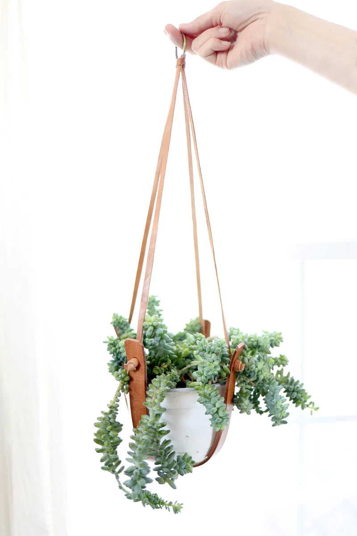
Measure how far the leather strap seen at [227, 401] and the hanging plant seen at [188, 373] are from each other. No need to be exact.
7 centimeters
